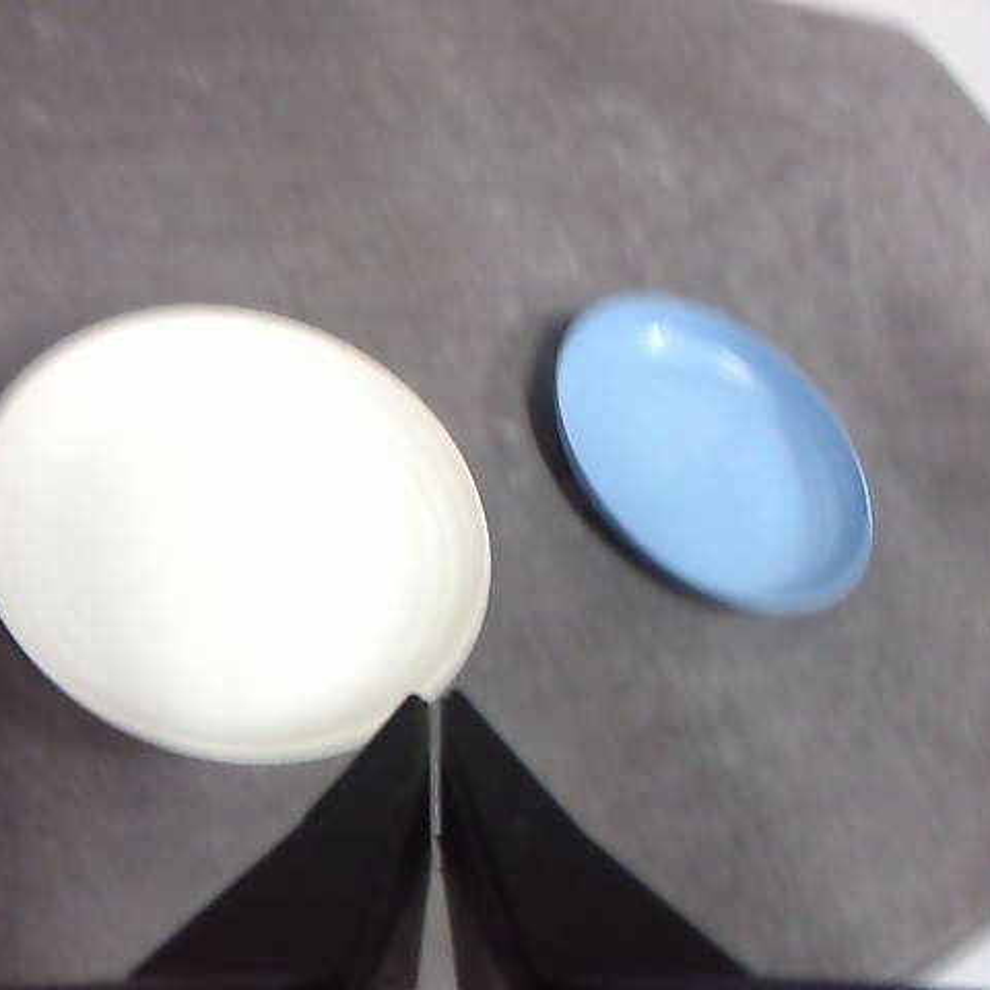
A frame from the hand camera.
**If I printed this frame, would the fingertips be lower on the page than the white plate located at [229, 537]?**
yes

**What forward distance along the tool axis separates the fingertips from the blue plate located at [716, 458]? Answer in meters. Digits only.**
0.401

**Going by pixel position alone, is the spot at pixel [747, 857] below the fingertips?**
yes

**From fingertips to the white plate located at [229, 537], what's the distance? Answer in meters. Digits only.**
0.279

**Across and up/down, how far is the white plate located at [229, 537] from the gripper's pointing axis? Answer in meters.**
left 0.087, down 0.081

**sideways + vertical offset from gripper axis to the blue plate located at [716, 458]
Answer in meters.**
right 0.158, down 0.095

